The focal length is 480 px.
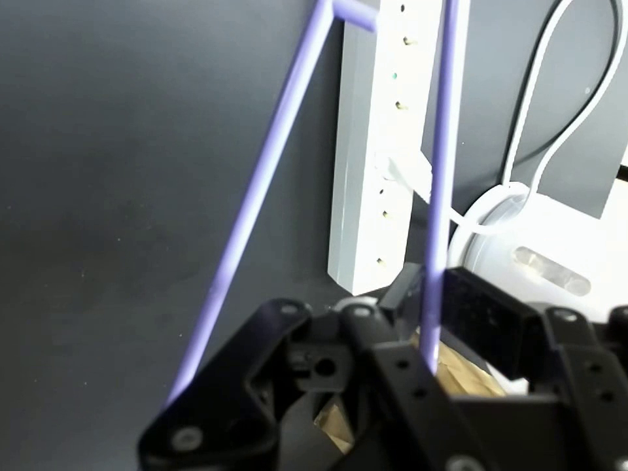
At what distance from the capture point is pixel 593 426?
7.5 cm

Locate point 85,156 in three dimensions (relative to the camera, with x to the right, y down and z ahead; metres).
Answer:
(-0.125, -0.043, 0.273)

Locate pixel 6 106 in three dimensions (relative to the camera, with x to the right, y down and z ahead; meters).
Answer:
(-0.150, -0.063, 0.246)

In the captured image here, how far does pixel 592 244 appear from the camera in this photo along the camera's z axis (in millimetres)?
385

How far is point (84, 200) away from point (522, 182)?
41.4 centimetres

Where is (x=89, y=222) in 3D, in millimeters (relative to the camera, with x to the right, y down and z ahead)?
(-129, -8, 288)

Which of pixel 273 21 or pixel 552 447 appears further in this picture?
pixel 273 21

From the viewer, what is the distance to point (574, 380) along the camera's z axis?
0.09 meters

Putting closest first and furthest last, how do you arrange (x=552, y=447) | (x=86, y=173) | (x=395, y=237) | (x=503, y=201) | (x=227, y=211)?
(x=552, y=447) → (x=86, y=173) → (x=227, y=211) → (x=395, y=237) → (x=503, y=201)

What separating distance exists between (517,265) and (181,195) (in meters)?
0.29

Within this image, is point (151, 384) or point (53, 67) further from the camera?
point (151, 384)

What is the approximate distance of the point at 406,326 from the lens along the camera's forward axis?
12.0 centimetres

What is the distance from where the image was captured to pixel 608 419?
77 millimetres

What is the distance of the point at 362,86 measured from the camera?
1.049ft

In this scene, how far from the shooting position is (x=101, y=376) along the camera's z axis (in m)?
0.33

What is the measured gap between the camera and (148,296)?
32.8 cm

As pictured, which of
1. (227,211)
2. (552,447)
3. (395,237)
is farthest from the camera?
(395,237)

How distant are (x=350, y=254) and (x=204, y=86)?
161 millimetres

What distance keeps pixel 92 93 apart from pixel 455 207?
0.32 metres

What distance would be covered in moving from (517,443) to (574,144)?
52.5 centimetres

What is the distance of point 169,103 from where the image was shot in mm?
283

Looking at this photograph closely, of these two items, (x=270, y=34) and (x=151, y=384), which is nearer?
(x=270, y=34)

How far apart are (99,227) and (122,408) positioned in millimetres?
143
